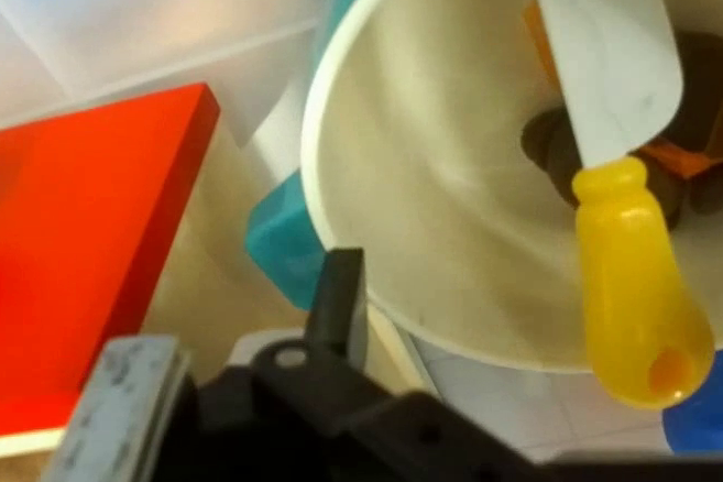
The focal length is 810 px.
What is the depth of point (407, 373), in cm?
27.5
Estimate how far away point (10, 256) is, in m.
0.164
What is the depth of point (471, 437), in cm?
8.9
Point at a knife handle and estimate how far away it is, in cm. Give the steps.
Location: (644, 315)
Edge pixels: (581, 171), (673, 403)
Size in the image = sqrt((673 - 581)^2 + (403 - 171)^2) = 250 px
Real size: about 5.4 cm
Depth = focal length * real size / size in the image = 810 * 5.4 / 250 = 17.5 cm
